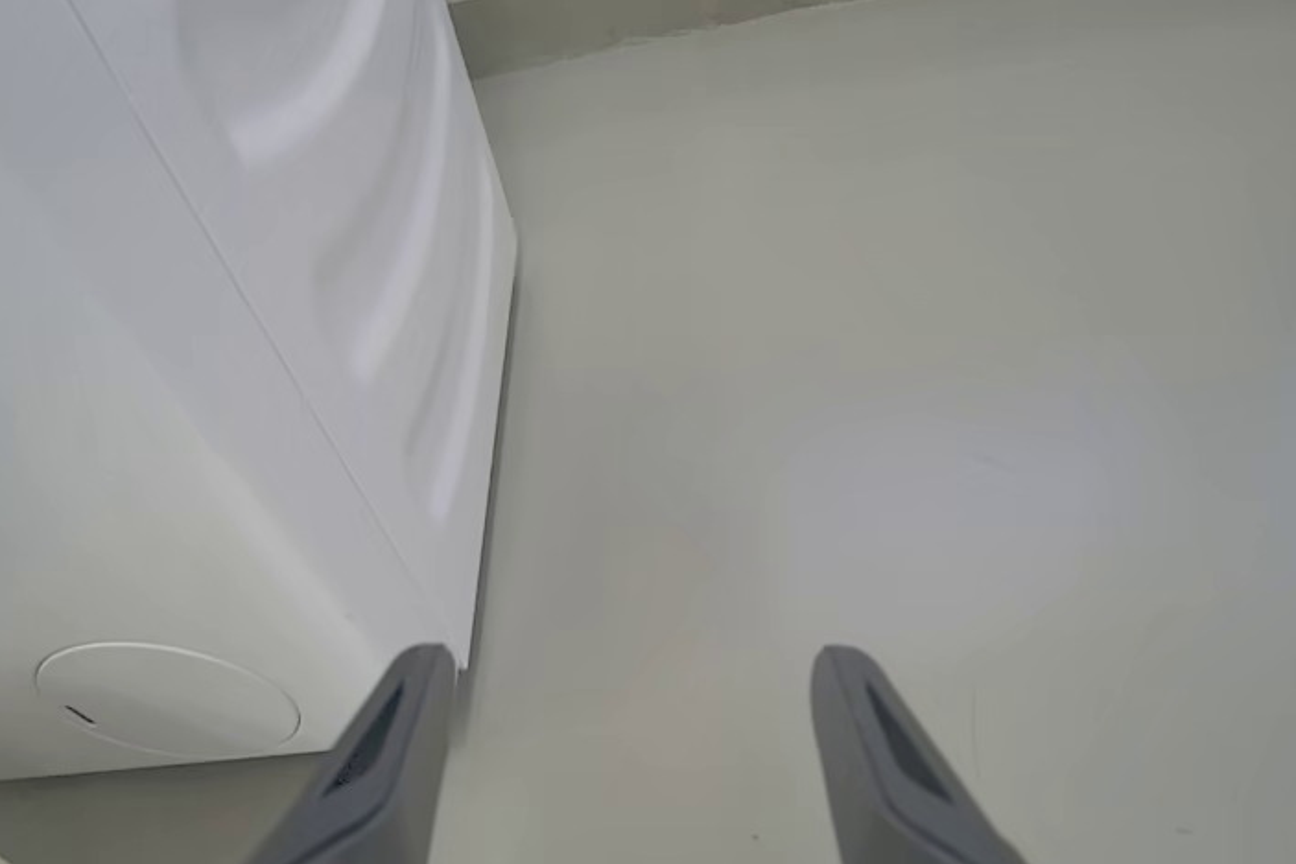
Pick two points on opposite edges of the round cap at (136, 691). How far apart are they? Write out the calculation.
True size ≈ 10.5 cm
Edge pixels: (43, 660), (288, 742)
Apparent size = √((288 − 43)² + (742 − 660)²) = 258 px
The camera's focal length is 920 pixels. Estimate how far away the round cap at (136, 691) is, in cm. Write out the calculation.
Depth = focal length × true size / apparent size = 920 × 10.5 / 258 = 37.4 cm
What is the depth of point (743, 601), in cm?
45.1
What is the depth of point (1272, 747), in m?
0.355
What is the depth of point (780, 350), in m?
0.559
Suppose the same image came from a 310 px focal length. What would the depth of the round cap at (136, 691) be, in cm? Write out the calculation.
Depth = focal length × true size / apparent size = 310 × 10.5 / 258 = 12.6 cm
